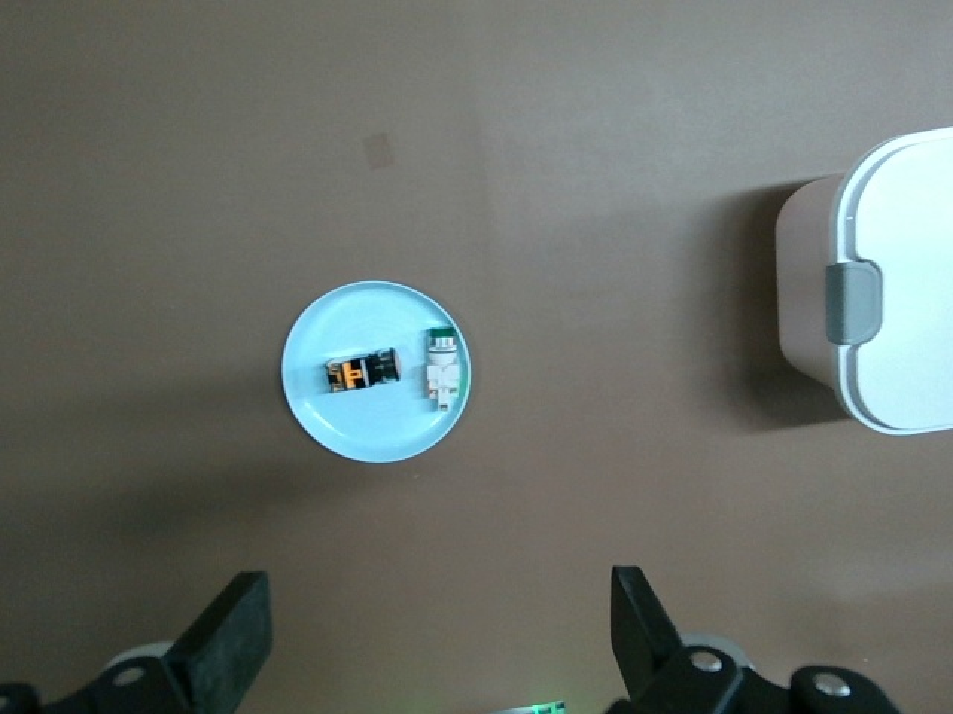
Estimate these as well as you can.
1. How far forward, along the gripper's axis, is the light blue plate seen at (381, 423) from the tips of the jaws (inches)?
Something like 17.0 in.
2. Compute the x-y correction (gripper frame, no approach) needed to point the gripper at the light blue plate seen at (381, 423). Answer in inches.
Move the gripper 3.7 in left and 1.5 in down.
